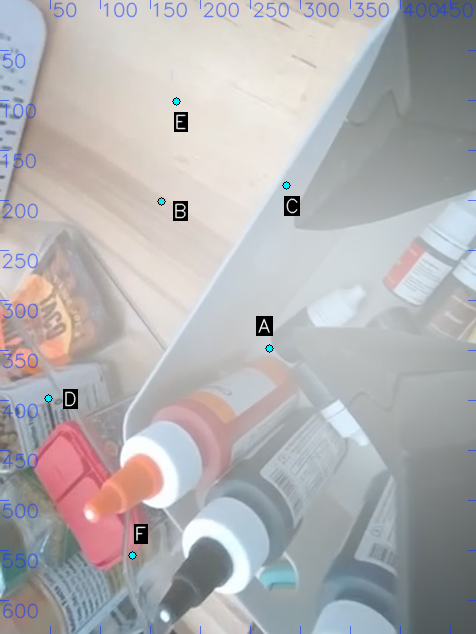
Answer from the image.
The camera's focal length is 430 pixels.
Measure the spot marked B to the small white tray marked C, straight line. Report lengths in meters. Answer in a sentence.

A straight line from the spot marked B to the small white tray marked C would be 0.14 m long.

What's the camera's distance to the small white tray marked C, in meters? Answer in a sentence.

The estimated depth of the small white tray marked C from the camera is 0.13 m.

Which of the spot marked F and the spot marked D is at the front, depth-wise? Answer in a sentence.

Between the spot marked F and the spot marked D, the one that comes first in depth is the spot marked F.

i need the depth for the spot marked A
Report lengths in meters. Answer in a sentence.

Along the camera's viewing axis, the spot marked A is 0.22 m out.

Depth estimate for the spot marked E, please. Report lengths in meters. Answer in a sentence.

The scene depth at the spot marked E is 0.23 m.

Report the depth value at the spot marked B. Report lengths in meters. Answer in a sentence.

The spot marked B is at a depth of 0.25 m.

